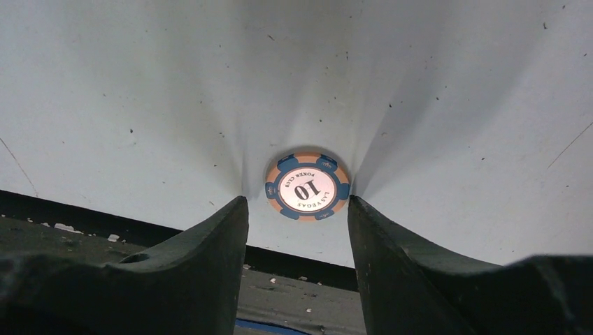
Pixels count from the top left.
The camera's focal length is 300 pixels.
- Camera distance of the point at (215, 107)?
- 12.5 centimeters
- Tell me how far into the scene the point at (23, 58) sits, measured from the camera.
- 11.7 centimeters
- Range to the point at (563, 157)?
- 13.1 centimeters
